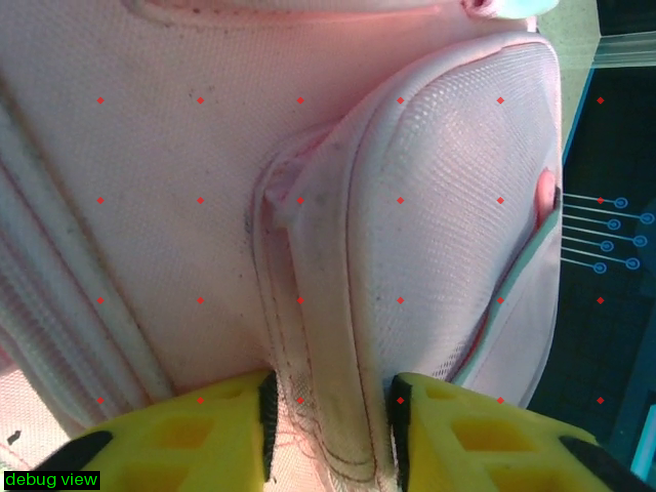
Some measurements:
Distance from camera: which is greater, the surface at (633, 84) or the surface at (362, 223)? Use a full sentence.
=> Measured from the camera, the farther of the surface at (633, 84) and the surface at (362, 223) is the surface at (633, 84).
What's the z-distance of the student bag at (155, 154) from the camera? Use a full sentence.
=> The camera is separated from the student bag at (155, 154) by 2.9 in.
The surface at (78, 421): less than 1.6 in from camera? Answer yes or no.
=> no
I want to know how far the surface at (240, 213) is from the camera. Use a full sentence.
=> The surface at (240, 213) has a depth from the camera of 3.2 in.
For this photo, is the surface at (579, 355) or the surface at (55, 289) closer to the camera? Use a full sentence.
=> In the comparison between the surface at (579, 355) and the surface at (55, 289), the closer to the camera is the surface at (55, 289).
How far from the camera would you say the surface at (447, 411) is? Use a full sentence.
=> From where the picture was taken, the surface at (447, 411) is about 2.8 in away.
